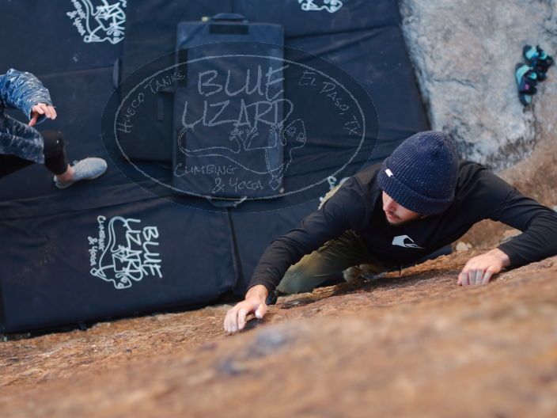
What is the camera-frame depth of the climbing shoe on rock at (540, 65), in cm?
485.5
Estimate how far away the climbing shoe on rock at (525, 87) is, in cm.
482.4
